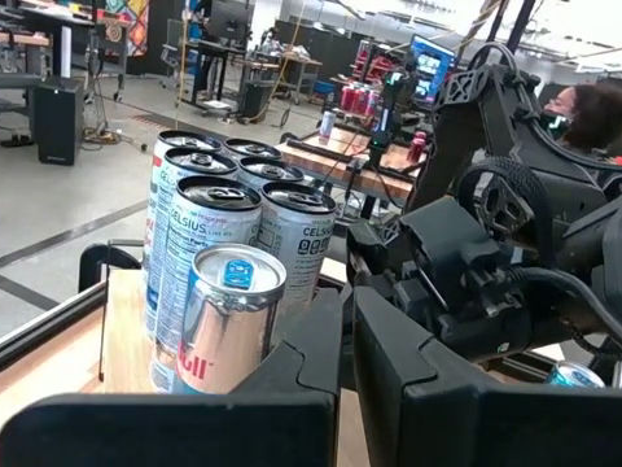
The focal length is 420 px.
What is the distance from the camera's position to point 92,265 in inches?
26.00

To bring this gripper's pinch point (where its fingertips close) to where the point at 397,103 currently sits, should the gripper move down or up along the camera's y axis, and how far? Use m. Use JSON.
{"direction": "up", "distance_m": 0.538}

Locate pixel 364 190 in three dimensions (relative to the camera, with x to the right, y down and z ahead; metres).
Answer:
(0.219, -0.177, 1.726)

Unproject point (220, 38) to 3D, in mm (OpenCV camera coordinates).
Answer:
(-1174, -2537, 5445)

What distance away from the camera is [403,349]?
0.071 metres

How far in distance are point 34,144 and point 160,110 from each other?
213.4 cm

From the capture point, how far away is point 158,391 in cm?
30.7

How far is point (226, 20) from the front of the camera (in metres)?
5.337

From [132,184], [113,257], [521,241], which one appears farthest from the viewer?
[132,184]

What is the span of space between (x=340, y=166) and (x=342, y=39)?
13.038 ft

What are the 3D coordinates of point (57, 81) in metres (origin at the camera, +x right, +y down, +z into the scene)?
(-2.089, -1.255, 3.409)

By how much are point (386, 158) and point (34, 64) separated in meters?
3.390

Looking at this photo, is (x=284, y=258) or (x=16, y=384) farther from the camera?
(x=16, y=384)

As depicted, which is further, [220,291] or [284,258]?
[284,258]

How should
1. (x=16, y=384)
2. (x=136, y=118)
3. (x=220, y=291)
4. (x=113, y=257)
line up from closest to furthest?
(x=220, y=291) → (x=16, y=384) → (x=113, y=257) → (x=136, y=118)

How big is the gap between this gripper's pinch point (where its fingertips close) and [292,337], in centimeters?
3.6

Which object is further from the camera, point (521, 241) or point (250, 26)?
point (250, 26)

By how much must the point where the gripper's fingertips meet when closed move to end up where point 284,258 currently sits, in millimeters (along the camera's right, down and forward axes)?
(-26, -3, 167)

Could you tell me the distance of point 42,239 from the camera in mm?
2329

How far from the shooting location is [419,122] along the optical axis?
6.515 ft

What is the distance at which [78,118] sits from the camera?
11.142ft

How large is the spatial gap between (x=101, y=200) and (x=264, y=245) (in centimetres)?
308.5

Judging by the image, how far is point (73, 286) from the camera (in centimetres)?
200.7

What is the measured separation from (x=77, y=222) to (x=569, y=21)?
5011 millimetres

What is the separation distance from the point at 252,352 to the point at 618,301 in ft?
0.596

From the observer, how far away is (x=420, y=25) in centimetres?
473.3

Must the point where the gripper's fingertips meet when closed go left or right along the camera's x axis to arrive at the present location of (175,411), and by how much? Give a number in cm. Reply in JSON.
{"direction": "left", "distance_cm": 2.0}
